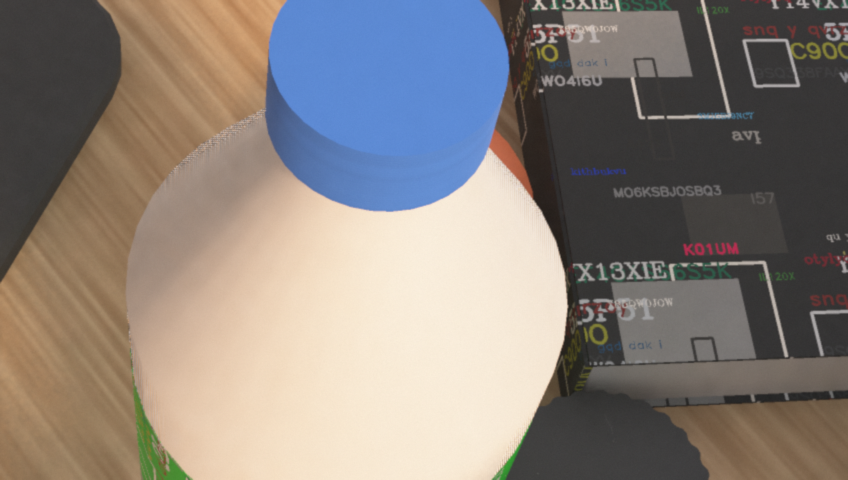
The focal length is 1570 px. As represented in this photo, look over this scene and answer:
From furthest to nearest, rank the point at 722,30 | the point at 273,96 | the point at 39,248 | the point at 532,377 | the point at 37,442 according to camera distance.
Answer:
the point at 722,30 → the point at 39,248 → the point at 37,442 → the point at 532,377 → the point at 273,96

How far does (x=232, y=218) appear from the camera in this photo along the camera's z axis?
0.218 metres

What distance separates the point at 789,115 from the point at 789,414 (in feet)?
0.257

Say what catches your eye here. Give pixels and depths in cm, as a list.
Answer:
- bottle (348,265): 20.9 cm

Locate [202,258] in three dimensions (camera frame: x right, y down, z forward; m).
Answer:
(-0.032, 0.003, 0.224)

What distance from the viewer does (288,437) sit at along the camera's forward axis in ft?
0.738

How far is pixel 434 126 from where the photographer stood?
0.191 meters

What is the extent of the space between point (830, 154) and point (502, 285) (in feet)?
0.683

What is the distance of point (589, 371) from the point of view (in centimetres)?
37.2

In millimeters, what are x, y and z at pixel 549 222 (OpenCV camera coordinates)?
(32, -4, 401)

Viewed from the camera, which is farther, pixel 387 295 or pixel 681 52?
pixel 681 52

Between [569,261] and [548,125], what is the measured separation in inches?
1.57

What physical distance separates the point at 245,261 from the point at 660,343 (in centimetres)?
17.9

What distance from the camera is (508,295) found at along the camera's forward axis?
0.227m

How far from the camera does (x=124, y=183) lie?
41.0cm

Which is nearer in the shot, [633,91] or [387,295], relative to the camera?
[387,295]

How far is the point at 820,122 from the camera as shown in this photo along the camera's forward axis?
1.357 feet

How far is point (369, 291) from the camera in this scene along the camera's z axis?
0.694ft
